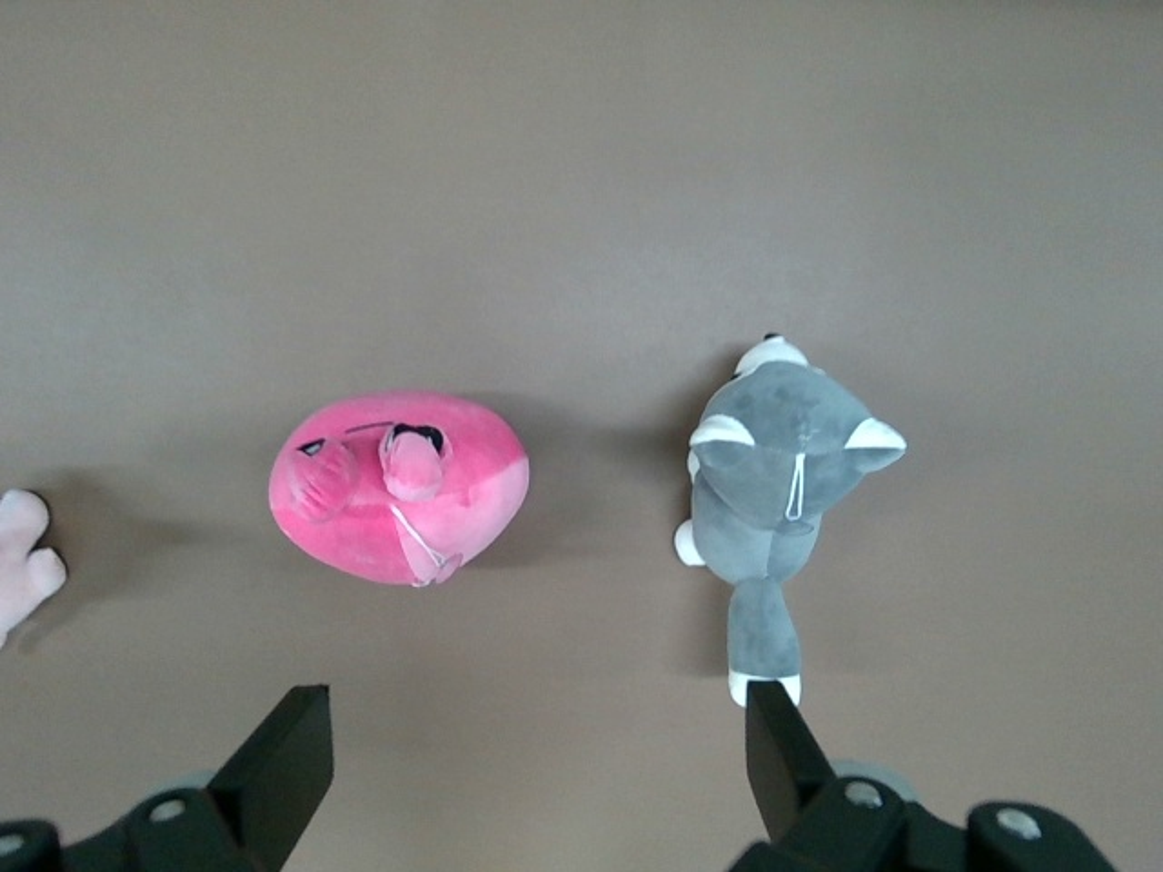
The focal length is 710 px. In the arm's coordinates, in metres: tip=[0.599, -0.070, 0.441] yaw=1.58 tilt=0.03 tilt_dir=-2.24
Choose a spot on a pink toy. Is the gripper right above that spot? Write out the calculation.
Pink toy: pixel (402, 487)
Where the gripper would land: (580, 458)
Error right in the image: about -0.103 m
Error up in the image: about 0.007 m, after correcting for the viewing angle (in raw pixels, the point is below the landing spot)
Image right, in the arm's axes = (cos(yaw), sin(yaw)) = (cos(1.58), sin(1.58)) = (-0.009, 1.000)
Image up, in the arm's axes = (-sin(yaw), cos(yaw)) = (-1.000, -0.009)
Move = error right * image right + error up * image up = -0.103 * (-0.009, 1.000) + 0.007 * (-1.000, -0.009) = (-0.006, -0.103) m
Target = tip + move = (0.599, -0.070) + (-0.006, -0.103) = (0.593, -0.173) m
Distance to move = sqrt((-0.006)^2 + (-0.103)^2) = 0.103 m
Lined up (within 0.02 m)? 0.103 >= 0.02, so no
